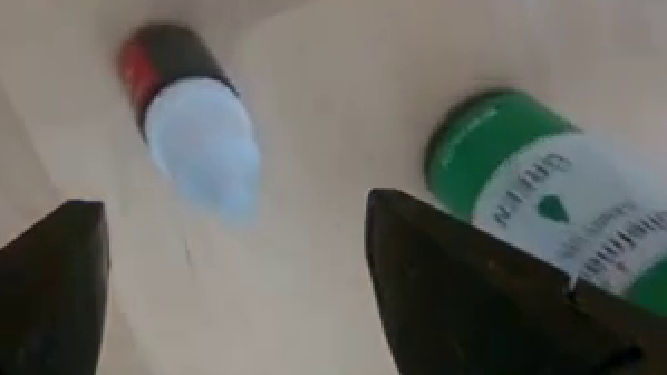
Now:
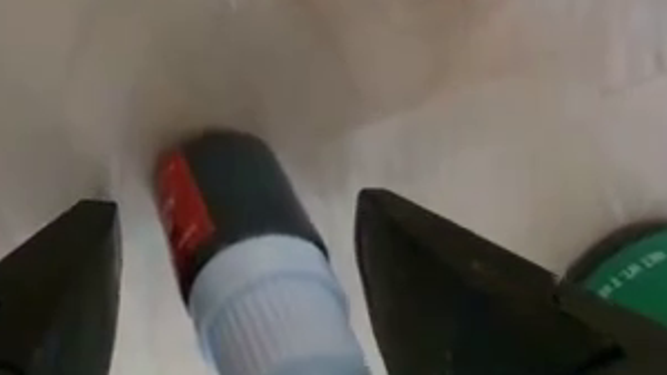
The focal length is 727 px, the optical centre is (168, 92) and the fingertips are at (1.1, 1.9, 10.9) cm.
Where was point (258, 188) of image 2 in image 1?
[191, 61]
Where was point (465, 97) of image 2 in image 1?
out of view
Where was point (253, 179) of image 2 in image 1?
[188, 56]
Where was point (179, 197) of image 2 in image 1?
[135, 69]
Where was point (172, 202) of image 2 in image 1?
[131, 72]
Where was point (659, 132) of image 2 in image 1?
[487, 19]
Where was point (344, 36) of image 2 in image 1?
out of view
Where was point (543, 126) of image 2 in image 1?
[400, 16]
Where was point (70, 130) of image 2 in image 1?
[57, 26]
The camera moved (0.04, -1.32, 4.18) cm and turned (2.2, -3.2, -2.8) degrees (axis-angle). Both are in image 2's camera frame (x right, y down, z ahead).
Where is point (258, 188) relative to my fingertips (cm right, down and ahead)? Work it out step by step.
Same point in image 1: (191, 61)
Lens distortion: small
Corrected for the turn = (191, 61) rotated by (-2.2, 3.2, 2.8) degrees = (233, 91)
Shift in y = 91 − 188 = -97 px
Pixels from centre = 91 − 92 = -1 px
Depth = (focal length × move down − pixels from centre × move ahead) / shift = (727 × (-1.32) − (-1) × 4.18) / (-97) = (-959.64 − (-4.18)) / (-97) = -955.46 / (-97) = 9.9 cm
Right of the camera = (x − centre x) × depth / focal length = (258 − 168) × 9.9 / 727 = 1.2 cm
Down from the camera = (y − centre y) × depth / focal length = (188 − 92) × 9.9 / 727 = 1.3 cm
From the fingertips = (right, down, depth) − fingertips = (1.2, 1.3, 9.9) − (1.1, 1.9, 10.9) = (0.1, -0.6, -1.0) cm
Between the fingers? yes
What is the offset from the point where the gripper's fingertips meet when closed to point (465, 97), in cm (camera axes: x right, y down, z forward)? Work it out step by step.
Same point in image 1: out of view, so can't triangulate
Depth ≈ 11.0 cm
Right of the camera = (x − centre x) × depth / focal length = (465 − 168) × 11.0 / 727 = 4.5 cm
Down from the camera = (y − centre y) × depth / focal length = (97 − 92) × 11.0 / 727 = 0.1 cm
From the fingertips = (right, down, depth) − fingertips = (4.5, 0.1, 11.0) − (1.1, 1.9, 10.9) = (3.4, -1.8, 0.1) cm
Between the fingers? maybe
